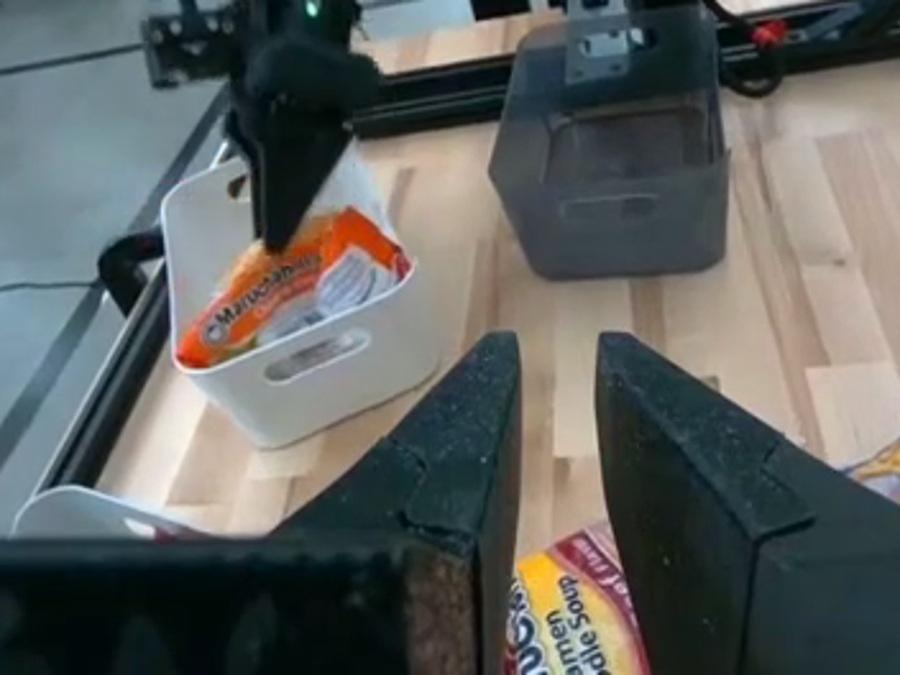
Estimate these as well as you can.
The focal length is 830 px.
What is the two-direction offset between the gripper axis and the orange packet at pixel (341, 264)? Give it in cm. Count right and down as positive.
[-8.7, 11.7]
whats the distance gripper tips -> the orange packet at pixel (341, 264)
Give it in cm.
34.6
